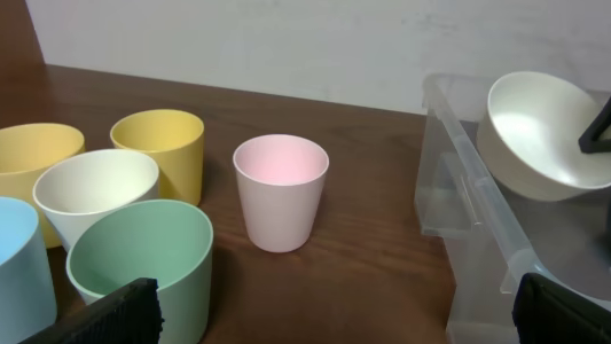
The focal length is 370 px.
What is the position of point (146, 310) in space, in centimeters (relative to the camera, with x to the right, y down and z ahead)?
(-3.8, 3.3, 9.3)

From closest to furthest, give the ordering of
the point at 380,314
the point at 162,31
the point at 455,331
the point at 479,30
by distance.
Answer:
1. the point at 455,331
2. the point at 380,314
3. the point at 479,30
4. the point at 162,31

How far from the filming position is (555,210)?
400mm

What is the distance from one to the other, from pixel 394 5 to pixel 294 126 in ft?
0.74

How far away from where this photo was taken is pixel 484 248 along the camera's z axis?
19.6 cm

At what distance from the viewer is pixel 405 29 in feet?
1.75

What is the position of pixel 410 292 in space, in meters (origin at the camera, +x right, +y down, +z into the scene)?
(0.088, 0.100, 0.304)

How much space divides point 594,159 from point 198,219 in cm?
32.4

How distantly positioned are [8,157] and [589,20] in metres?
0.68

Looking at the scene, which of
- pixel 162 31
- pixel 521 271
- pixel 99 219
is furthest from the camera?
pixel 162 31

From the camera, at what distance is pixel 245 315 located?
28.1 centimetres

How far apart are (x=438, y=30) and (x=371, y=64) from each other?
10.8cm

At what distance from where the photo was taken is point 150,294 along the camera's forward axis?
0.10m

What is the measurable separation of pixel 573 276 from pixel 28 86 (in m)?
0.76

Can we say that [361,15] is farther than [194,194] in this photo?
Yes

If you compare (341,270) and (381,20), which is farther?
(381,20)

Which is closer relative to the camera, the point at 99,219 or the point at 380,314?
the point at 99,219

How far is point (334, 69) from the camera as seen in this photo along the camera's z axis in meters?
0.59

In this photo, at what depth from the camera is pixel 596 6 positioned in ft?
1.53

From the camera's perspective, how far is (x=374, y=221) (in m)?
0.38

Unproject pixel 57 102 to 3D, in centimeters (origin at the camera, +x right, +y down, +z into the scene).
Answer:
(-35.7, -10.1, 55.6)

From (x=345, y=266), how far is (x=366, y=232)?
0.05m

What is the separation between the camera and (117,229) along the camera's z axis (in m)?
0.25
